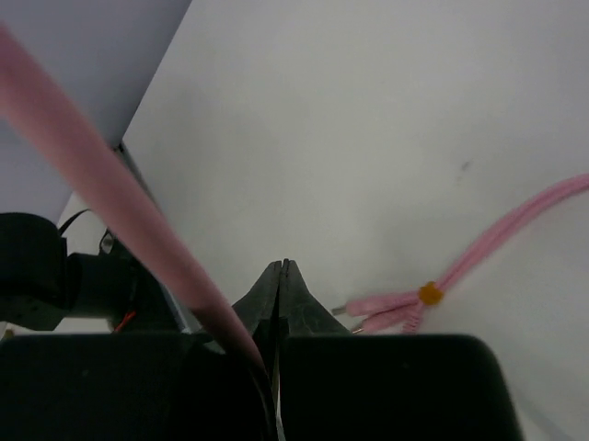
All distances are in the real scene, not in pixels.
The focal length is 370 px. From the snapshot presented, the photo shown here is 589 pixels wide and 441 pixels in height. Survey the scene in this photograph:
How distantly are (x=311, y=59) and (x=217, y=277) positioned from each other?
0.623 ft

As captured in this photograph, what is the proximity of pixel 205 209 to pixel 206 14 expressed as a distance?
249 millimetres

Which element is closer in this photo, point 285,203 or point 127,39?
point 285,203

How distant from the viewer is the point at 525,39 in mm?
178

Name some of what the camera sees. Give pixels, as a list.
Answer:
- cable (101,184)

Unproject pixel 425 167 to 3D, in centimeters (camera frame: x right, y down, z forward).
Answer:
(7.1, -3.1, 19.9)

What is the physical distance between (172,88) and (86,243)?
9.73 inches

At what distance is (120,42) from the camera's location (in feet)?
1.638

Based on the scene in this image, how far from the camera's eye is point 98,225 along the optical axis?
1.600ft

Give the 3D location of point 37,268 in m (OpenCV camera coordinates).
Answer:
(-0.204, 0.036, 0.283)

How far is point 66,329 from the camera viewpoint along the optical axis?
1.529 feet

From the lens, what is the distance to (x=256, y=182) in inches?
11.57

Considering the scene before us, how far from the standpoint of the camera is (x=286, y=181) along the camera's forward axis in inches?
10.66

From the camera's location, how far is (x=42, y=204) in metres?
0.565

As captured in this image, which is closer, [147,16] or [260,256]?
[260,256]

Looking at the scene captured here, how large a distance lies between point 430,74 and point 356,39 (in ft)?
0.237

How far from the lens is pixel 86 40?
47.7 centimetres

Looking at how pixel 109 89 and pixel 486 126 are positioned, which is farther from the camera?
pixel 109 89
